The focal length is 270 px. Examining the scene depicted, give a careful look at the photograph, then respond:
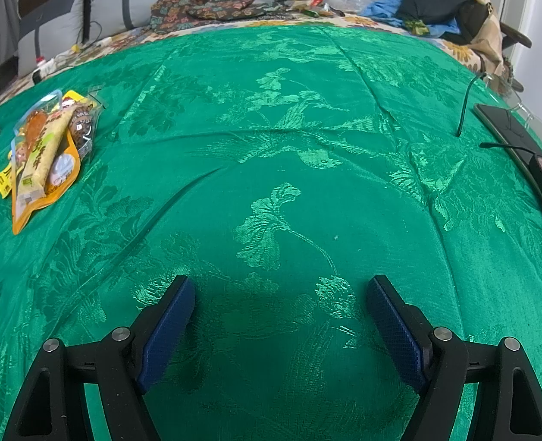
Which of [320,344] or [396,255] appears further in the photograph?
[396,255]

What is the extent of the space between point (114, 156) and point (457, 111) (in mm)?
328

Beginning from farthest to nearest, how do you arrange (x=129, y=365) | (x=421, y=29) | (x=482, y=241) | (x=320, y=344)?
(x=421, y=29) > (x=482, y=241) > (x=320, y=344) > (x=129, y=365)

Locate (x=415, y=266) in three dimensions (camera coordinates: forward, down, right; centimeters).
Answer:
(12.1, 2.4, 7.4)

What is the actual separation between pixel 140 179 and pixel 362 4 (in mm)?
1173

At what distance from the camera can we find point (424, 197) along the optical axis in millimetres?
147

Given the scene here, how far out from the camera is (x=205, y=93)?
9.13 inches

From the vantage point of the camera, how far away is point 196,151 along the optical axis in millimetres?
179

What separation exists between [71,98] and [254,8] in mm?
734

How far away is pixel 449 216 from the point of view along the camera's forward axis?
0.451ft

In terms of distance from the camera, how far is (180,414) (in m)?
0.086

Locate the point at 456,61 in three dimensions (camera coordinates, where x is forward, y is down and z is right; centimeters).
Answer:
(32.0, -27.6, 32.5)

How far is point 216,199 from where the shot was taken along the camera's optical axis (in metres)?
0.152

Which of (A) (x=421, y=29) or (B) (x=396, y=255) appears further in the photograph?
(A) (x=421, y=29)

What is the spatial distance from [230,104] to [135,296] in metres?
0.173

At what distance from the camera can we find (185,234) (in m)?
0.139

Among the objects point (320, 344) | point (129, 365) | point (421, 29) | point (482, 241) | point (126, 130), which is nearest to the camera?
point (129, 365)

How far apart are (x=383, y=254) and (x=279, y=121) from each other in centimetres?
12.7

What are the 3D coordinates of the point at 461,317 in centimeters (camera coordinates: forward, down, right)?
(10.2, 5.0, 9.5)

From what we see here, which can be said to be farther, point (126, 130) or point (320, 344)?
point (126, 130)

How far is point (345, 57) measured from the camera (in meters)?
0.284

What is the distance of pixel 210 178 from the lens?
0.162 metres

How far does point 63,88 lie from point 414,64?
1.873 ft
